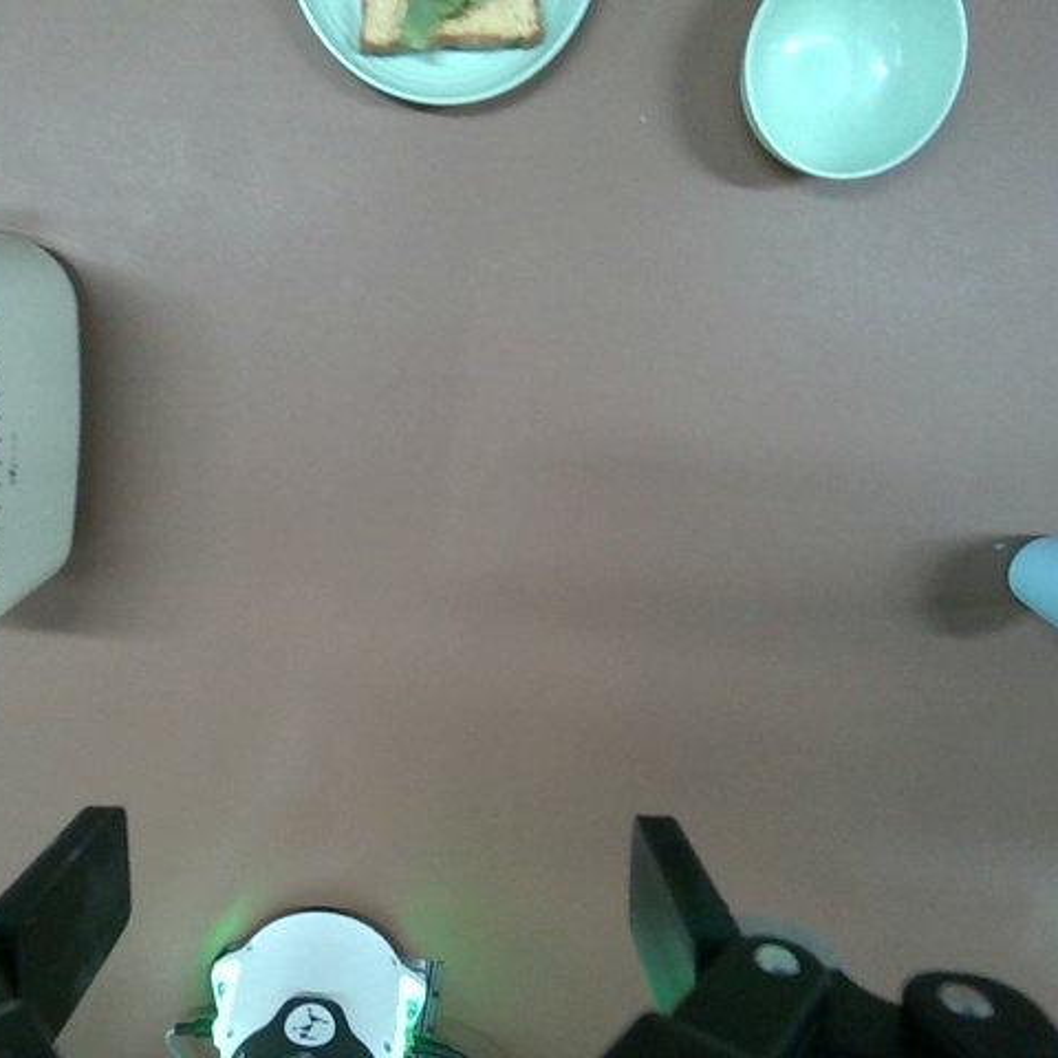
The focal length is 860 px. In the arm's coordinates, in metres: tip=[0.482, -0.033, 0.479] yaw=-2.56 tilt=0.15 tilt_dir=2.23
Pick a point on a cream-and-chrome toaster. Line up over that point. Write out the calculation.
Cream-and-chrome toaster: pixel (12, 422)
Where the gripper would land: (412, 468)
Error right in the picture ≈ -0.232 m
Error up in the picture ≈ 0.052 m
Picture right, in the arm's axes = (cos(yaw), sin(yaw)) = (cos(-2.56), sin(-2.56)) = (-0.836, -0.549)
Picture up, in the arm's axes = (-sin(yaw), cos(yaw)) = (0.549, -0.836)
Move = error right × picture right + error up × picture up = -0.232 × (-0.836, -0.549) + 0.052 × (0.549, -0.836) = (0.223, 0.084) m
Target = tip + move = (0.482, -0.033) + (0.223, 0.084) = (0.705, 0.051) m
Length of the move = √(0.223² + 0.084²) = 0.238 m
Lined up before moving (within 0.02 m)? 0.238 ≥ 0.02, so no
